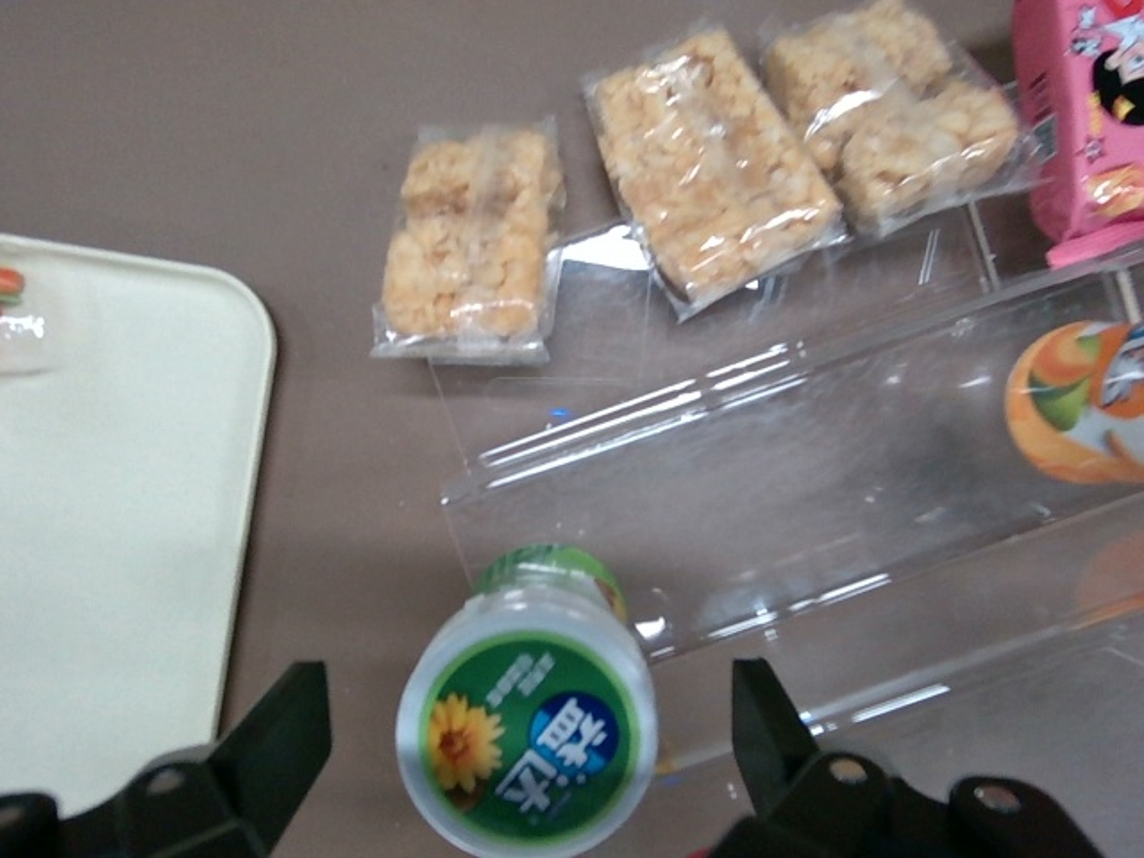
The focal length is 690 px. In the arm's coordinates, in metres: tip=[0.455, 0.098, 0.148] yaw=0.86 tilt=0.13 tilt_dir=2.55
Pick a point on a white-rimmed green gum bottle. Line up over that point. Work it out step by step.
White-rimmed green gum bottle: pixel (533, 724)
Where the gripper would land: (536, 666)
Error right in the picture ~ 0.001 m
Error up in the picture ~ -0.007 m
Picture right, in the arm's axes = (cos(yaw), sin(yaw)) = (cos(0.86), sin(0.86)) = (0.652, 0.758)
Picture up, in the arm's axes = (-sin(yaw), cos(yaw)) = (-0.758, 0.652)
Move = error right * picture right + error up * picture up = 0.001 * (0.652, 0.758) + (-0.007) * (-0.758, 0.652) = (0.006, -0.004) m
Goal = tip + move = (0.455, 0.098) + (0.006, -0.004) = (0.461, 0.094) m
Distance to move = sqrt(0.006**2 + (-0.004)**2) = 0.007 m
Lined up to begin with (within 0.02 m)? 0.007 < 0.02, so yes
